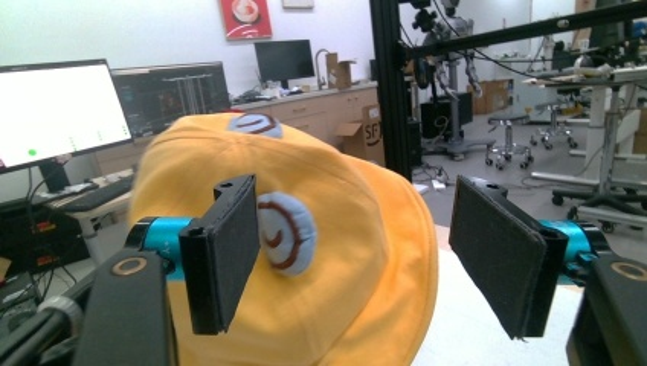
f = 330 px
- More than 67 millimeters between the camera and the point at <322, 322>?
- yep
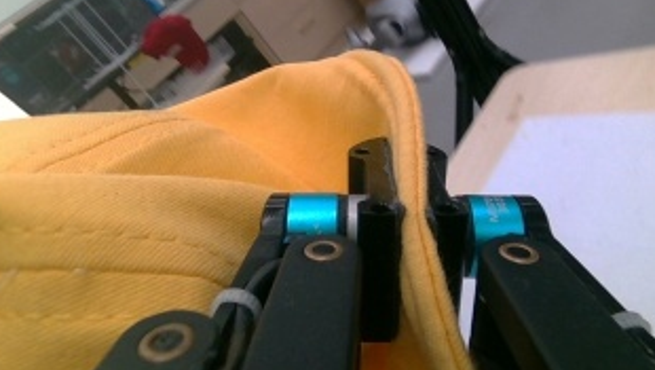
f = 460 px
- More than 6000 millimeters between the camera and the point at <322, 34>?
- nope
